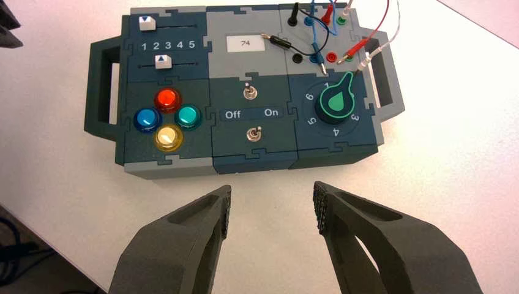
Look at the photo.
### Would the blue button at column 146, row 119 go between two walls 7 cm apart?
yep

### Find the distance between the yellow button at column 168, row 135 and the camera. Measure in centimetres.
29.1 cm

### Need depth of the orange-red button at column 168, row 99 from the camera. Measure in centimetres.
30.0 cm

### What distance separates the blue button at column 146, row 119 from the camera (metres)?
0.294 m

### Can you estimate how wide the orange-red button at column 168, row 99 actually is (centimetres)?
3.0 cm

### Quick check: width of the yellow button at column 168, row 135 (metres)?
0.030 m

